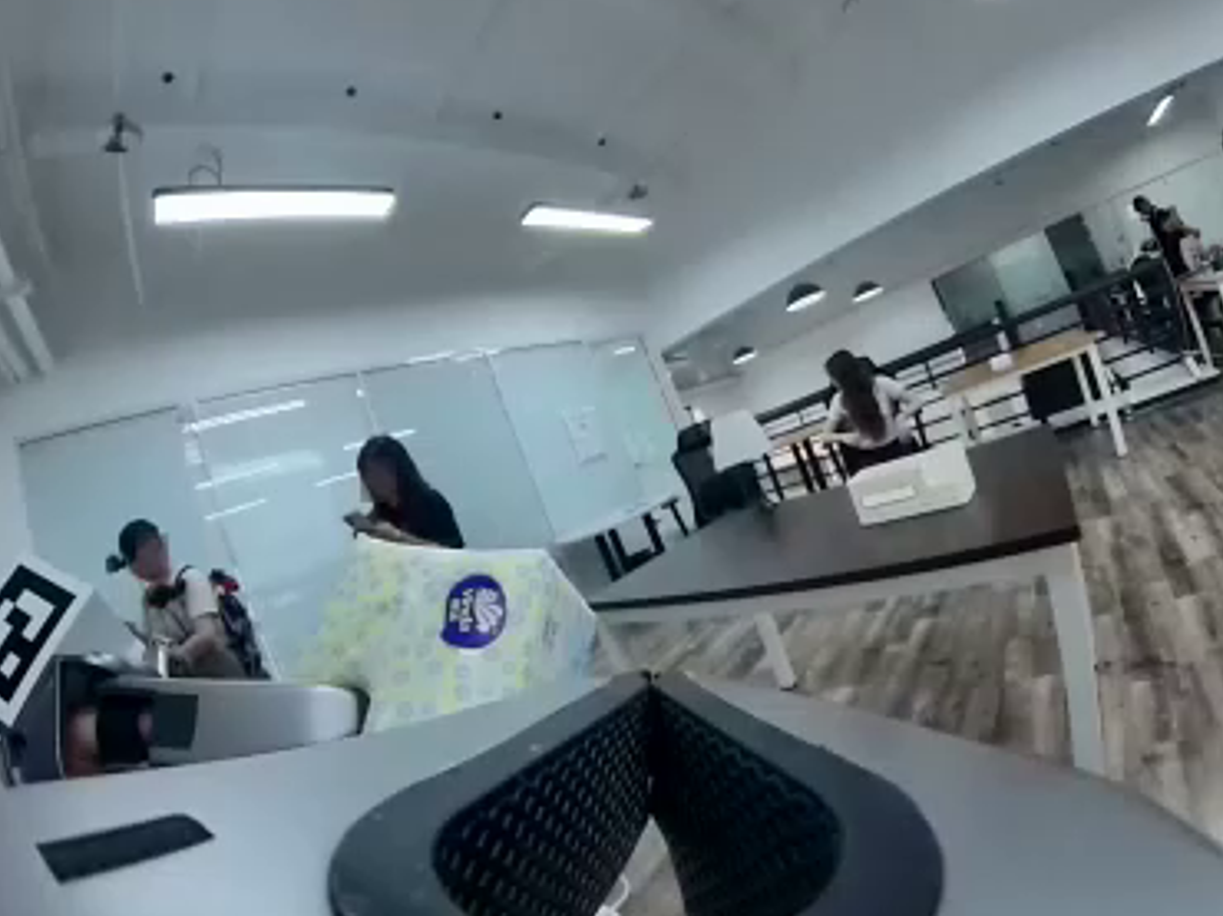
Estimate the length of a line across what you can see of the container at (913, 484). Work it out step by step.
Actual span ~ 24.4 cm
Edges: (854, 503), (969, 470)
Span in the image = sqrt((969 - 854)**2 + (503 - 470)**2) = 120 px
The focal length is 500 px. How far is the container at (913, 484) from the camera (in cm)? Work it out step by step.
Distance = focal length * actual span / span in the image = 500 * 24.4 / 120 = 101.7 cm
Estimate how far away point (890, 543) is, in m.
0.860
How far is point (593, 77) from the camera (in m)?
3.051
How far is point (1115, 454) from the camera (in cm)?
235.8
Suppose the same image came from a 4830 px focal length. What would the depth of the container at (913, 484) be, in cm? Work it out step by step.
Distance = focal length * actual span / span in the image = 4830 * 24.4 / 120 = 982.1 cm
